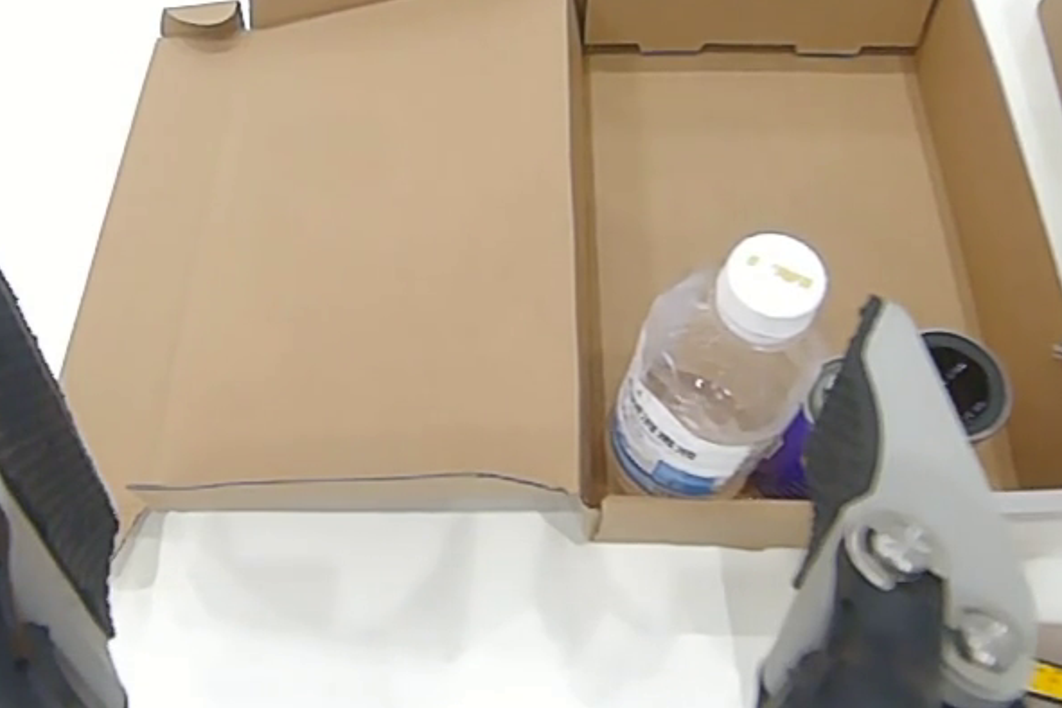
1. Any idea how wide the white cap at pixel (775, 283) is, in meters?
0.030m
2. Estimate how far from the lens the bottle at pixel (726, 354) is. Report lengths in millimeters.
285mm
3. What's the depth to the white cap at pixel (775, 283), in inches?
10.3in
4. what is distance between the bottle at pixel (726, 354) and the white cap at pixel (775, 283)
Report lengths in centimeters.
3.5cm
